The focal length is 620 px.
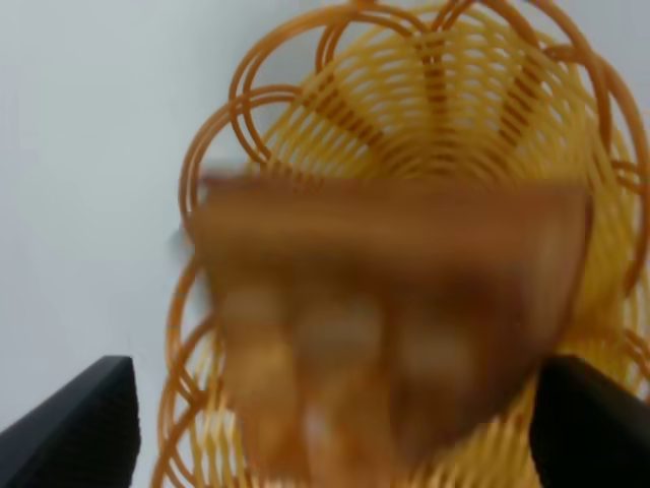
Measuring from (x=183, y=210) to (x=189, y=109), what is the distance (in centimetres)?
3.1

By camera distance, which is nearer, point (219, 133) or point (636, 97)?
point (636, 97)

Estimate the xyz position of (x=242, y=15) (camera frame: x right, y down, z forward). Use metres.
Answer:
(-0.025, -0.066, 0.181)

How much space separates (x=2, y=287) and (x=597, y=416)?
0.630 feet

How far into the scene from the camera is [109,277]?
0.20 meters

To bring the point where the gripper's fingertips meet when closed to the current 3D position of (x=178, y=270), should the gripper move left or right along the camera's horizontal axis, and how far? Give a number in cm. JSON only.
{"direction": "left", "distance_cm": 4.8}

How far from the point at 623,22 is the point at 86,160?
0.16 metres

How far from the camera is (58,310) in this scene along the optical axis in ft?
0.68

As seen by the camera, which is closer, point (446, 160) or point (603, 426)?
point (603, 426)

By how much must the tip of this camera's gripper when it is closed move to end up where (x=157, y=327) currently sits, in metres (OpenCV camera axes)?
(-0.055, -0.004, 0.074)

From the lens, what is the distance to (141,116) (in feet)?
0.64

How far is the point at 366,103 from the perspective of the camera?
0.547 feet

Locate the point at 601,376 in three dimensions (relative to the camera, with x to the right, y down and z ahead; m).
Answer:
(0.047, 0.022, 0.106)

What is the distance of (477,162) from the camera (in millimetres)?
161

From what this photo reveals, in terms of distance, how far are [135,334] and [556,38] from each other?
148 millimetres

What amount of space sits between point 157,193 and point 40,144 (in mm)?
48

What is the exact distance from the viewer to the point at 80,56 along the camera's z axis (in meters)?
0.20

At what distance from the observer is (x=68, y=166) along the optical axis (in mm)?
204

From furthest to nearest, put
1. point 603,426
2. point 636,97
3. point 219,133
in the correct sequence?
1. point 219,133
2. point 636,97
3. point 603,426

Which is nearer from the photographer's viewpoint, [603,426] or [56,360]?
[603,426]

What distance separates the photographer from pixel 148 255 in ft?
0.64

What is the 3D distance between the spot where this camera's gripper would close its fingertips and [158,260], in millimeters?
95

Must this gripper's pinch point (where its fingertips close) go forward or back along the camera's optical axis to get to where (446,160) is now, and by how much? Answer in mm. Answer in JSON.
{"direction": "forward", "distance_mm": 43}

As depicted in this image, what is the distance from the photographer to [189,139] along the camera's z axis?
18.8 cm

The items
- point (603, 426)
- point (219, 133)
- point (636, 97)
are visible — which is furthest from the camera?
point (219, 133)

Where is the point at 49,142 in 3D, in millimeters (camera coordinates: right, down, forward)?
(-92, -34, 206)

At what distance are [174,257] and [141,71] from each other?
5.9 centimetres
